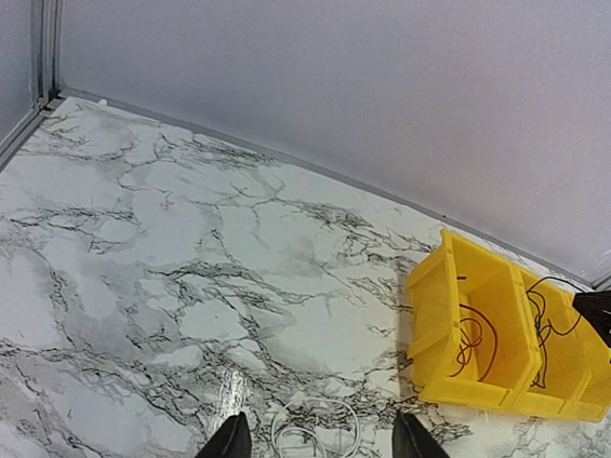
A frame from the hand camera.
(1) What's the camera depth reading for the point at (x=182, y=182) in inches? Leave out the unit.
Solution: 15.1
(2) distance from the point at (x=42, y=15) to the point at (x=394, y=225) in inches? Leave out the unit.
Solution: 21.4
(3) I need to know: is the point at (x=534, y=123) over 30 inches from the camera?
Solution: no
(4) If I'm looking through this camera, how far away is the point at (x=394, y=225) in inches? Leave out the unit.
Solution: 18.9
